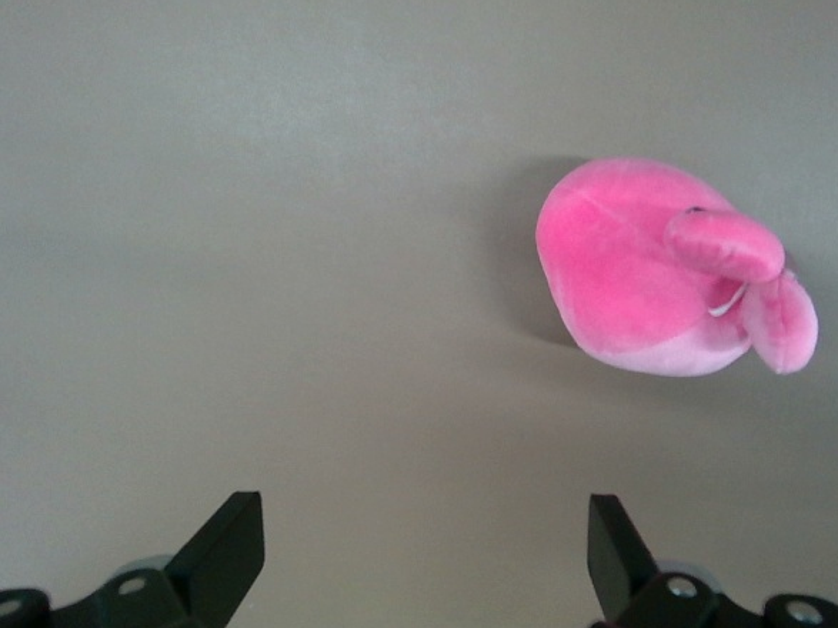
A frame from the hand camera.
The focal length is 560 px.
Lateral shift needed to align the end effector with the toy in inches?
Right: 5.1 inches
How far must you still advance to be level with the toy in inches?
Approximately 6.9 inches
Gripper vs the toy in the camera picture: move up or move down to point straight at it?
Up
